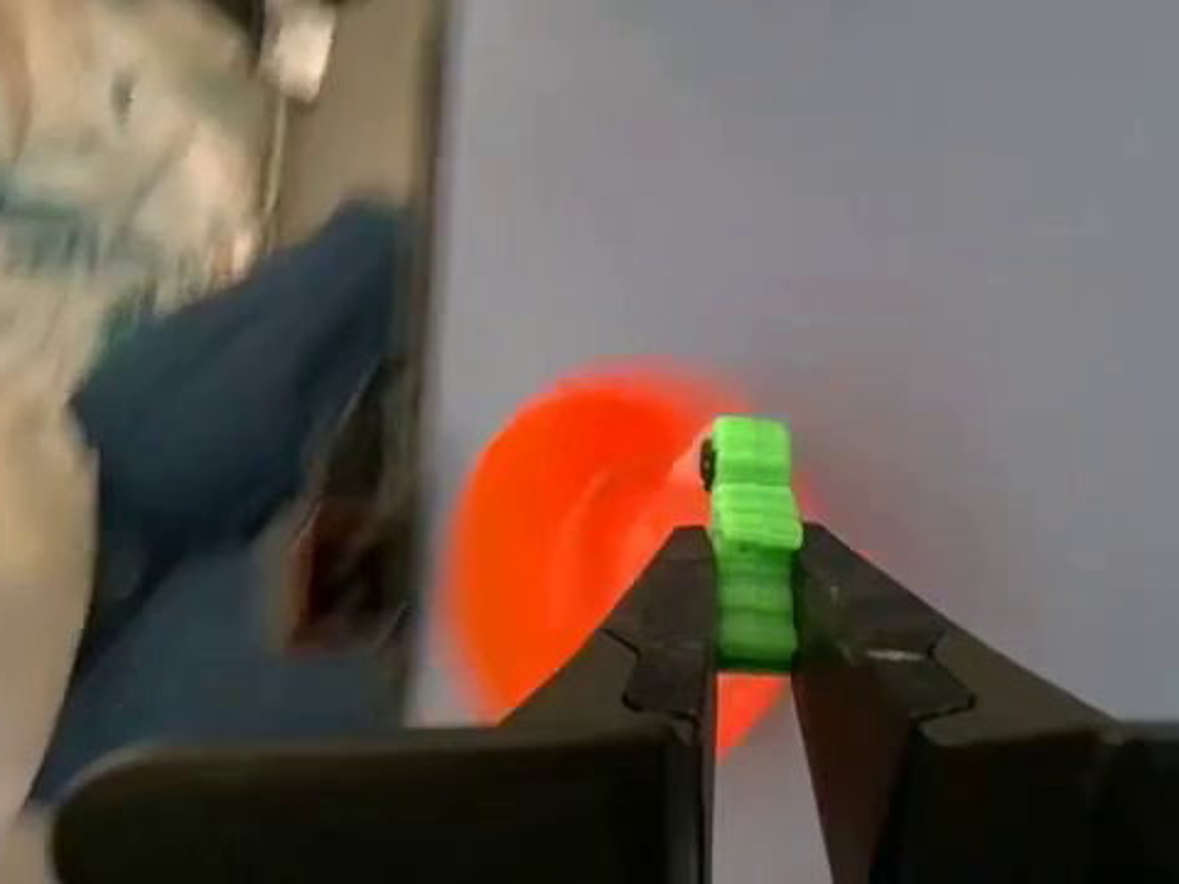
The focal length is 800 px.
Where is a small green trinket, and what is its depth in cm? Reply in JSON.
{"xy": [750, 531], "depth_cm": 9.9}
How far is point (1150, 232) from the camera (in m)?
0.205
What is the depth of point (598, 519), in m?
0.280
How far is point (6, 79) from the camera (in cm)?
132.2
